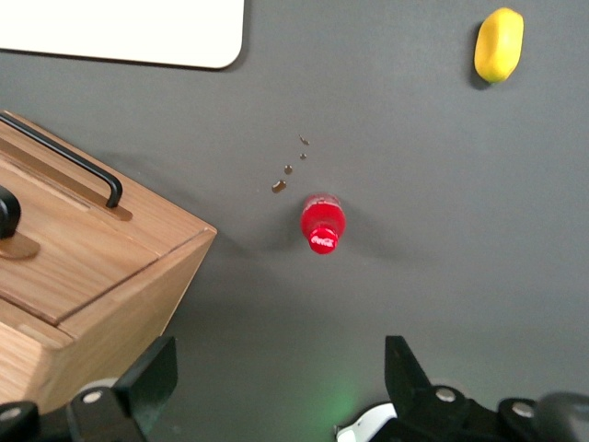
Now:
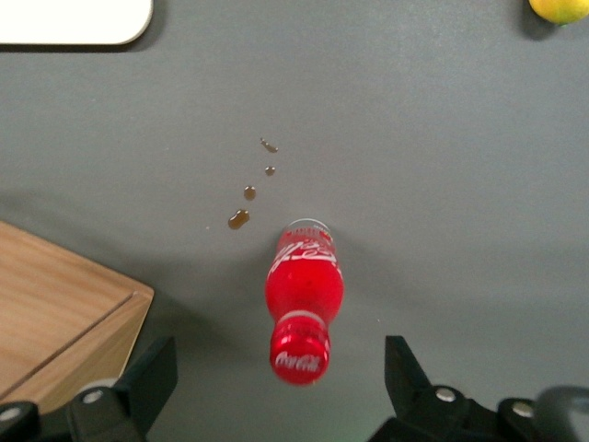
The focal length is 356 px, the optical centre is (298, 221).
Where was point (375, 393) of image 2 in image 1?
[358, 316]
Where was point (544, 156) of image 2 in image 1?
[481, 163]
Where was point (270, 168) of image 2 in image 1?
[303, 154]
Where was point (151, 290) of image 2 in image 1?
[214, 228]
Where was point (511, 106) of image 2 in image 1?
[461, 129]
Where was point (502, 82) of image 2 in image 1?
[457, 113]
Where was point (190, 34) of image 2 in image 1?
[262, 65]
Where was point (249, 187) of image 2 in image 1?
[288, 166]
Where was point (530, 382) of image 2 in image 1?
[464, 318]
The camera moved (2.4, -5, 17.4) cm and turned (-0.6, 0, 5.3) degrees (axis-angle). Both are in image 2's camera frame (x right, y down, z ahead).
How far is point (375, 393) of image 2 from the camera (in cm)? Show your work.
Match in image 1: (358, 316)
Lens distortion: small
Corrected for the turn = (358, 316) rotated by (0.6, 0, -5.3) degrees = (366, 306)
Parallax in y = 306 - 393 = -87 px
Pixels from centre = 306 - 221 = 85 px
Depth = (focal length · move down - pixels from centre · move ahead) / parallax = (356 · (-5) - 85 · 17.4) / (-87) = (-1780 - 1479) / (-87) = -3259 / (-87) = 37.5 cm
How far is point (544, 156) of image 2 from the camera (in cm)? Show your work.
Match in image 1: (481, 163)
Lens distortion: small
Corrected for the turn = (481, 163) rotated by (0.6, 0, -5.3) degrees = (475, 142)
Parallax in x = 475 - 544 = -69 px
Pixels from centre = 475 - 298 = 177 px
Depth = (focal length · move right - pixels from centre · move ahead) / parallax = (356 · 2.4 - 177 · 17.4) / (-69) = (854.4 - 3079.8) / (-69) = -2225.4 / (-69) = 32.3 cm
